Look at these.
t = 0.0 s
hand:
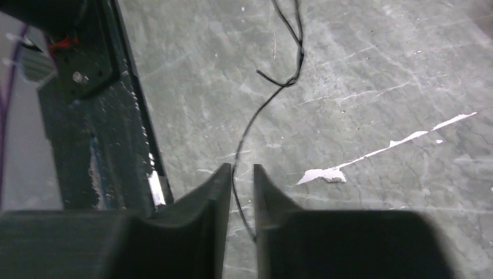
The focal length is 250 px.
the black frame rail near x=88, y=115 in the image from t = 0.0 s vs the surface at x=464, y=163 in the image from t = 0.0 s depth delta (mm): 110
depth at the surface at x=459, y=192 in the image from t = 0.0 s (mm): 146
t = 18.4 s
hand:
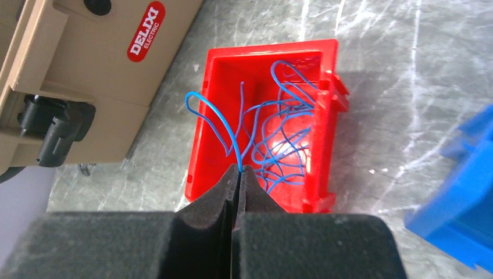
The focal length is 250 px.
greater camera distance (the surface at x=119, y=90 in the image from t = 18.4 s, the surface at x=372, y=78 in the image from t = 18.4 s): surface at x=119, y=90 in the image from t = 18.4 s
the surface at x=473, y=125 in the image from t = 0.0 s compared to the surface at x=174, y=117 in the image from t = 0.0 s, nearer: surface at x=473, y=125 in the image from t = 0.0 s
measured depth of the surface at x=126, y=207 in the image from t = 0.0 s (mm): 227
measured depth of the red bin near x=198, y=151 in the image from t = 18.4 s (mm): 232
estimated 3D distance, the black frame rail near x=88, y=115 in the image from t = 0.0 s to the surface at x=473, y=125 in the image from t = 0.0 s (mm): 318
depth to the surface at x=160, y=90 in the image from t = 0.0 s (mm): 232
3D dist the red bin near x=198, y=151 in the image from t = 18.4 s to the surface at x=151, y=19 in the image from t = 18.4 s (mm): 186
